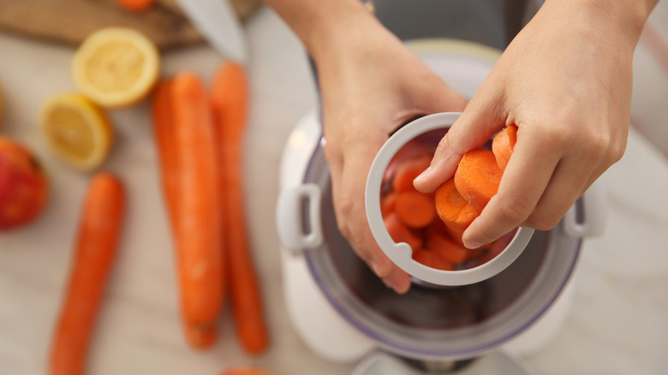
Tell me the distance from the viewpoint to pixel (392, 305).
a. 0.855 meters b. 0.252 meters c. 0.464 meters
b. 0.252 meters
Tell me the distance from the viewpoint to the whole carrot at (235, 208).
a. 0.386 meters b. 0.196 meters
a. 0.386 meters
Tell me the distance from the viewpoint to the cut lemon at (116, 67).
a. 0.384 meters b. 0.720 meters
a. 0.384 meters
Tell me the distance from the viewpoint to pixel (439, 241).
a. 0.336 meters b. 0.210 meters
b. 0.210 meters
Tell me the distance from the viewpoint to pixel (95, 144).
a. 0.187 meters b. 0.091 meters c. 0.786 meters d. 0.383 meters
d. 0.383 meters
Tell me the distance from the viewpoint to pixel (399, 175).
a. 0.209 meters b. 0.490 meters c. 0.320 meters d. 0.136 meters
a. 0.209 meters
